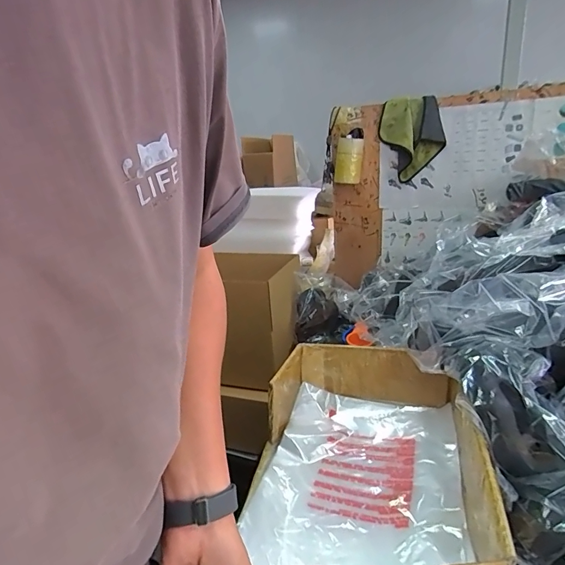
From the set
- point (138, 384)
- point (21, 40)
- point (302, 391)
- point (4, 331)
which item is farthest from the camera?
point (302, 391)

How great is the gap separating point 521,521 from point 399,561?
166 millimetres

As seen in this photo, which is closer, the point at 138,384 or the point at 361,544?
the point at 138,384

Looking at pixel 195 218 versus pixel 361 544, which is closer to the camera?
pixel 195 218

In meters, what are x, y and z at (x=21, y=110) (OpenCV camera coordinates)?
(-0.110, -0.072, 0.165)

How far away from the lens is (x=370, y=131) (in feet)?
4.022

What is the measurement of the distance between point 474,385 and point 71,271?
0.478m

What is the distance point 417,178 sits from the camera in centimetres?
122.6

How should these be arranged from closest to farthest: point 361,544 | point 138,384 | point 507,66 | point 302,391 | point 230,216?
point 138,384 < point 230,216 < point 361,544 < point 302,391 < point 507,66

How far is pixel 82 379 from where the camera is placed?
0.755 feet

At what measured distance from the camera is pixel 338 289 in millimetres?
1265

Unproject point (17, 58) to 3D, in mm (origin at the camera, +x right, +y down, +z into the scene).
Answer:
(-108, -92, 160)

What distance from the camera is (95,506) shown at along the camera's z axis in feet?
0.845

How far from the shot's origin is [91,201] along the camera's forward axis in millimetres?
206

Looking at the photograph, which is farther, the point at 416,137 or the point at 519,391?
the point at 416,137

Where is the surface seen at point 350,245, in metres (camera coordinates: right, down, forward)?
(0.232, -0.127, 1.345)

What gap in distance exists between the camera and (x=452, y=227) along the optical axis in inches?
46.56

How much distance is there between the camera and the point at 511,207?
1.063 metres

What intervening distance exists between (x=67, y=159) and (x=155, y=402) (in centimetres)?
17.1

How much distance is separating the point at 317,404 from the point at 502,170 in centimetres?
87.9

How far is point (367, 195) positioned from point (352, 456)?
84.3cm

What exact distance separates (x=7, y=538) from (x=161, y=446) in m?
0.102

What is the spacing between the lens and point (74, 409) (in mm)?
231
